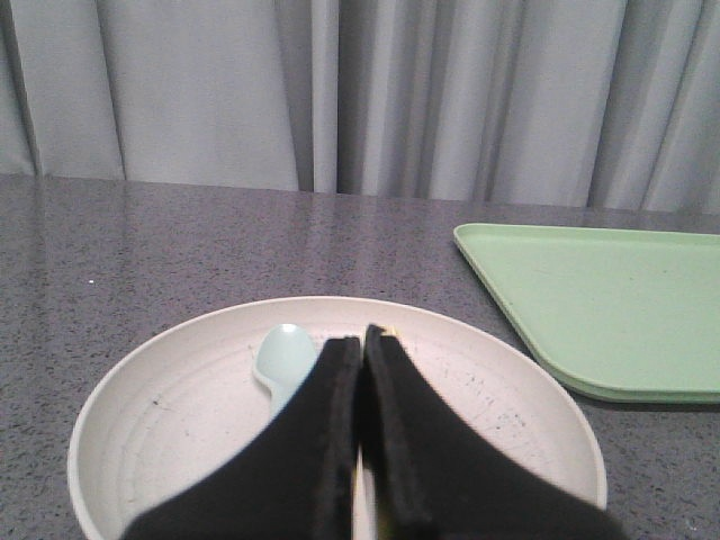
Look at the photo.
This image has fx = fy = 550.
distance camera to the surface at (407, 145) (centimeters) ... 67.0
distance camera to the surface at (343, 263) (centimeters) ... 44.5
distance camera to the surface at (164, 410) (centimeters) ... 24.3
